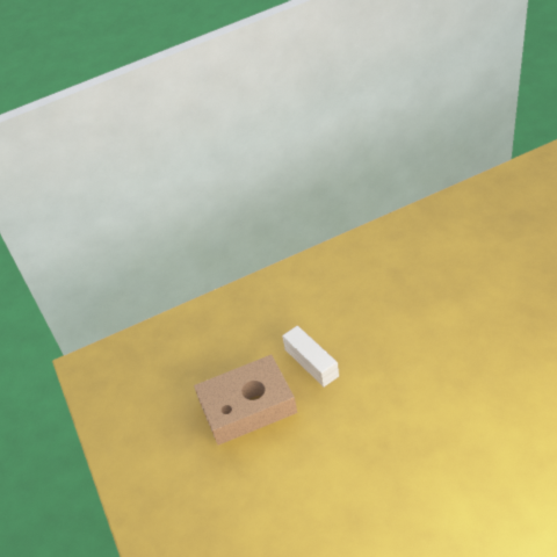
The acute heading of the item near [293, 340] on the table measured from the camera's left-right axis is 53°.
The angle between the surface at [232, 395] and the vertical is 90°.
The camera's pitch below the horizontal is 47°.
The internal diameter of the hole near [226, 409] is 14 millimetres.
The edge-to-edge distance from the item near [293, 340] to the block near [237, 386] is 30 millimetres.
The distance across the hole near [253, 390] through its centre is 30 millimetres.
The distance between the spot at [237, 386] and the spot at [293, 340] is 100 millimetres.
